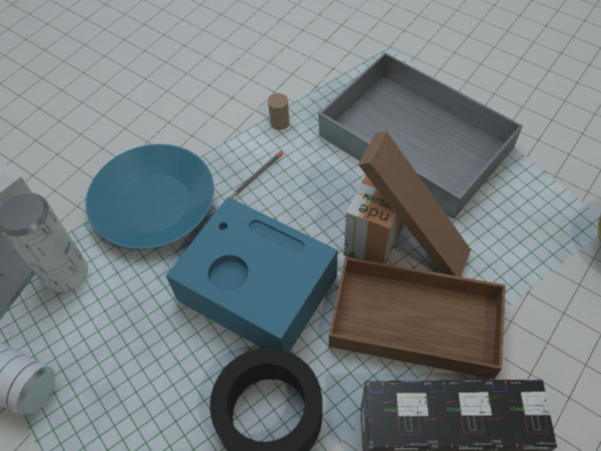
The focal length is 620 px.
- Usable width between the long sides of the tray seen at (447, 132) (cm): 14 cm
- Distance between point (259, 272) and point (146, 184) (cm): 23 cm
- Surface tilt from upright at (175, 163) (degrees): 55 degrees
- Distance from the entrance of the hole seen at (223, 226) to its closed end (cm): 1 cm
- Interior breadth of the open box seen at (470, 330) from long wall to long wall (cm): 9 cm
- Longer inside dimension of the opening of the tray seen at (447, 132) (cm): 21 cm
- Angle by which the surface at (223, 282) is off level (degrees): 0 degrees
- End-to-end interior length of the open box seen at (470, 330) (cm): 17 cm
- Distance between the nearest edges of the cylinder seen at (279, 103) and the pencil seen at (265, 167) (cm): 4 cm
